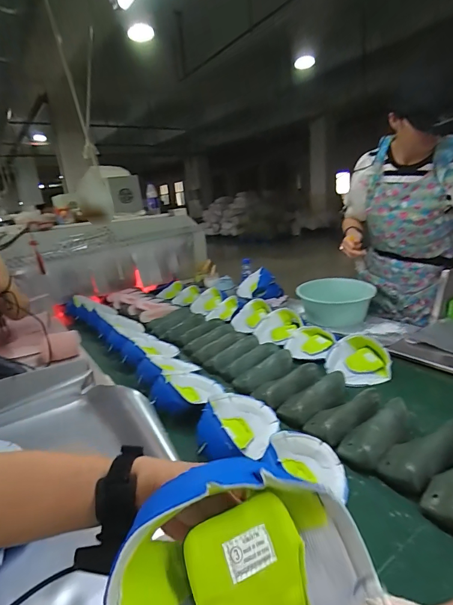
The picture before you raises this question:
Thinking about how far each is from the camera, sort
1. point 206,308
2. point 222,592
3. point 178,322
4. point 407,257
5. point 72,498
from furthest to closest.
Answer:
point 206,308 > point 178,322 > point 407,257 > point 72,498 > point 222,592

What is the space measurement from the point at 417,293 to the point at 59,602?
56.21 inches

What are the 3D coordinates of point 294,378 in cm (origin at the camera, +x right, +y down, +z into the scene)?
(19.2, 21.4, 96.8)

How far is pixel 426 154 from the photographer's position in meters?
1.155

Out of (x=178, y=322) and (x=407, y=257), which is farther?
(x=178, y=322)

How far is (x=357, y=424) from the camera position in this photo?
0.809 meters

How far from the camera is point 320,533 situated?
0.854 feet

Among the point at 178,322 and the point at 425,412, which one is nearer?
the point at 425,412

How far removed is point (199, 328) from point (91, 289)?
0.986 m

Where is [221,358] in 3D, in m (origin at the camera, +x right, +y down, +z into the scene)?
(-0.018, 0.194, 1.190)

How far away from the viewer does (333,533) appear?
259 mm

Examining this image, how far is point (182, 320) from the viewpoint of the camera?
5.080 feet

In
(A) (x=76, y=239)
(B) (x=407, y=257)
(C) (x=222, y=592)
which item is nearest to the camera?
(C) (x=222, y=592)

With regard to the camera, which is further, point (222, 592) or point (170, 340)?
point (170, 340)

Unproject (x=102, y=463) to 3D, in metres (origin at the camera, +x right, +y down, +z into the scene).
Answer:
(-0.118, 0.154, 0.329)

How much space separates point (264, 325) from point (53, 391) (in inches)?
32.04

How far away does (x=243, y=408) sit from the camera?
869mm

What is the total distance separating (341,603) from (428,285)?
4.434 ft

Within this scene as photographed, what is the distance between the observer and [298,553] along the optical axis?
0.801 feet

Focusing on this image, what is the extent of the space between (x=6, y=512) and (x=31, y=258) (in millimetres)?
1958

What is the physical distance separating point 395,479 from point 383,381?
0.413 meters

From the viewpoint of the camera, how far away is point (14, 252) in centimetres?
193.4

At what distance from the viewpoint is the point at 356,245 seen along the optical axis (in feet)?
4.072
